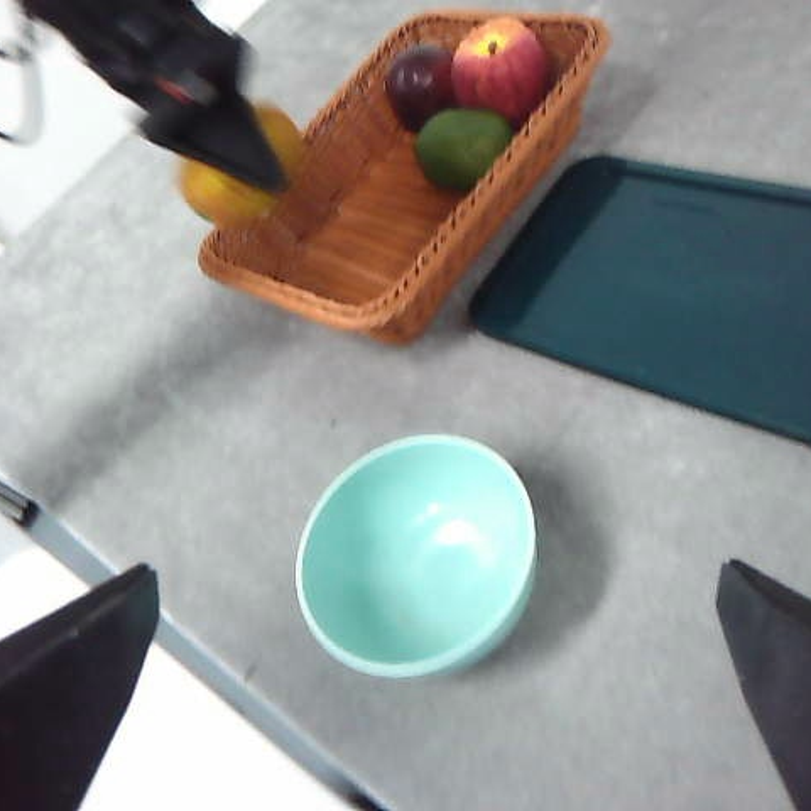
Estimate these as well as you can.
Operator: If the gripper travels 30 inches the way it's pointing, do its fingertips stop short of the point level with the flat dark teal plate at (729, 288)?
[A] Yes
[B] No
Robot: [B] No
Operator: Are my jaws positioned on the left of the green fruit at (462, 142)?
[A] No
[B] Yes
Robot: [B] Yes
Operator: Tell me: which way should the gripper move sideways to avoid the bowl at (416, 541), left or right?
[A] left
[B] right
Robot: [B] right
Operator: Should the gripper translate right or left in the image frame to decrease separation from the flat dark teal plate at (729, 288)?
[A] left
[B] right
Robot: [B] right
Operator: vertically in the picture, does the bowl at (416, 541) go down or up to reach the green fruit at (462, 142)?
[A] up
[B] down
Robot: [A] up
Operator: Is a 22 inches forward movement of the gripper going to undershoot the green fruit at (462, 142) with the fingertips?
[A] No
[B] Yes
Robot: [A] No
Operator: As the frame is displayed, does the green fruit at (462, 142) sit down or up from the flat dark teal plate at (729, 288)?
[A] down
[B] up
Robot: [B] up
